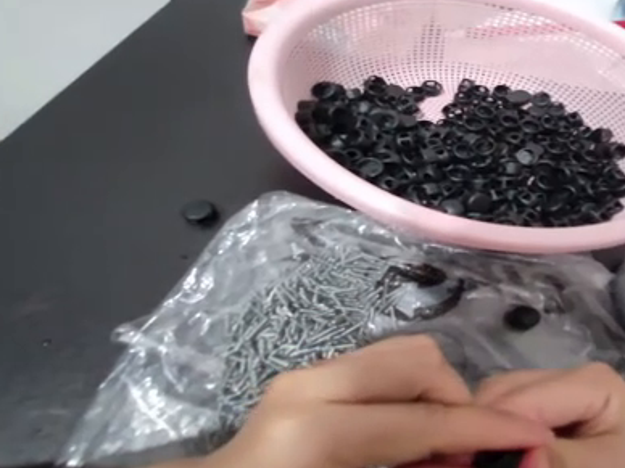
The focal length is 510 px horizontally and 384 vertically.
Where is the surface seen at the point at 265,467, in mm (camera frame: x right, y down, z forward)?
(-9, 84, 165)

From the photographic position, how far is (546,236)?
0.222 meters

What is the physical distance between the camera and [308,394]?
177 millimetres

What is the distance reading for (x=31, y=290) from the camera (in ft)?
1.052

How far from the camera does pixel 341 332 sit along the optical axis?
29.1 cm

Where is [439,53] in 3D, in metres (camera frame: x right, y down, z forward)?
(0.108, -0.216, 0.425)

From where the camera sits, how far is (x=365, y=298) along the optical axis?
31.0cm

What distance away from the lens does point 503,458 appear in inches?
6.53

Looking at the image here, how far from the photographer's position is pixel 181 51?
40.9 cm

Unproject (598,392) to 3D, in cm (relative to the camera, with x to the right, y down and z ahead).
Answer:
(10.6, 8.1, 18.3)

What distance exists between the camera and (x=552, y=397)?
0.597ft

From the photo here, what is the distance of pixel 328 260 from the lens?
31.9 cm
